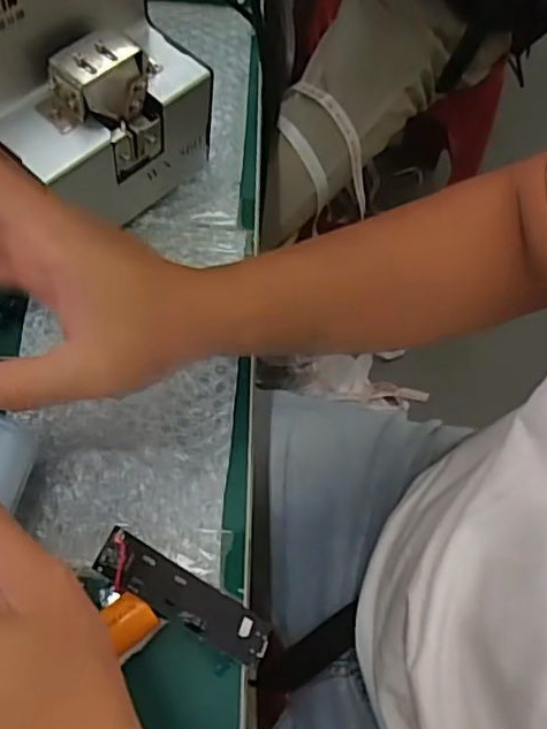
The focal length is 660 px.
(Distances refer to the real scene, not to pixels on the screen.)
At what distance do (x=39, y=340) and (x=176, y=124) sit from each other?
0.150 m

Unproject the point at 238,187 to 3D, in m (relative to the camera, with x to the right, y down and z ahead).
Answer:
(-0.024, -0.119, 0.439)

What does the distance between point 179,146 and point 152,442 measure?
0.185 m

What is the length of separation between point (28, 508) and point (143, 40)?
0.892 ft

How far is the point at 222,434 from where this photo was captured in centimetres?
35.5

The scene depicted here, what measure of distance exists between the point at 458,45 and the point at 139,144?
0.624 m

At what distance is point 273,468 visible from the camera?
1.731ft

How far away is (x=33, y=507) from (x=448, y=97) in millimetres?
817

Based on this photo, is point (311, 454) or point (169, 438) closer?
point (169, 438)

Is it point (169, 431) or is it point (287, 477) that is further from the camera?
point (287, 477)

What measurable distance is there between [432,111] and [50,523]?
81.9cm

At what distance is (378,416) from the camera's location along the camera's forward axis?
21.61 inches

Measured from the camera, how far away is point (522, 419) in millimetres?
336

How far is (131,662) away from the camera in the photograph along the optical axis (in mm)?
301

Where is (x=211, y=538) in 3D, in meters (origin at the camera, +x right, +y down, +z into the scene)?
(-0.032, 0.089, 0.335)

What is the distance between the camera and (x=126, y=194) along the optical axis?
1.277 ft

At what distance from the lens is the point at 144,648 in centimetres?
30.6

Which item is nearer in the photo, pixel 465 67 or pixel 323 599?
pixel 323 599

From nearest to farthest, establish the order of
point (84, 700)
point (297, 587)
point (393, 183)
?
1. point (84, 700)
2. point (297, 587)
3. point (393, 183)

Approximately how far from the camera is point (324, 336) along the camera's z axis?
33.6cm

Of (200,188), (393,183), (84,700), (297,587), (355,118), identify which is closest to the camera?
(84,700)

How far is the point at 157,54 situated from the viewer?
37.5 cm

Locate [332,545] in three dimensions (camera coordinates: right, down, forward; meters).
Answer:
(0.041, 0.130, 0.482)
